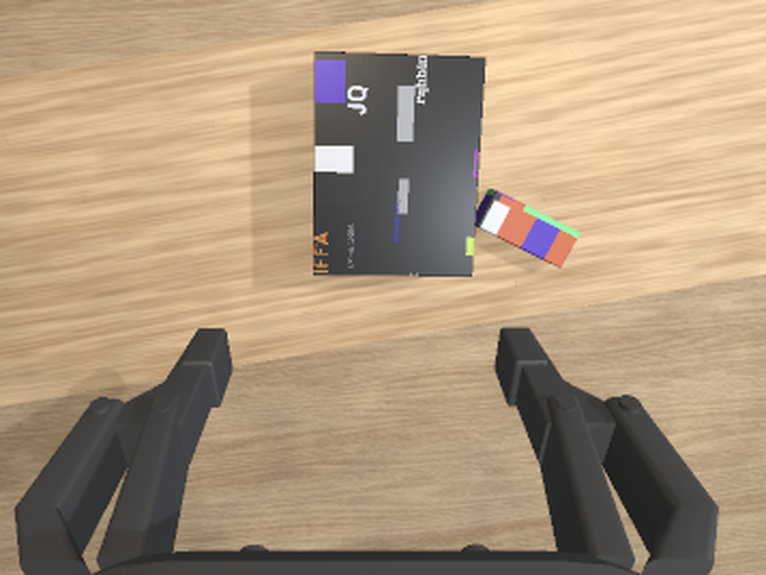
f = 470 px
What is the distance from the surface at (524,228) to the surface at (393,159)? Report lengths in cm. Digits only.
9.9
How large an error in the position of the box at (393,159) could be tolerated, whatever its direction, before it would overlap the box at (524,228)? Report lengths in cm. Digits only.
0.8
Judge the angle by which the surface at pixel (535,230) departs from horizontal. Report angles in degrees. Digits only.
0
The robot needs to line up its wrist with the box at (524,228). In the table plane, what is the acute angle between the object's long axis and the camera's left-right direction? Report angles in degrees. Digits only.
27
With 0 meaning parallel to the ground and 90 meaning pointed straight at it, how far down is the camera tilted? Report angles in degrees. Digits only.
74
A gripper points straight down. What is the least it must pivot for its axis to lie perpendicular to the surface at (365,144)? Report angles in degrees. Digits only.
0
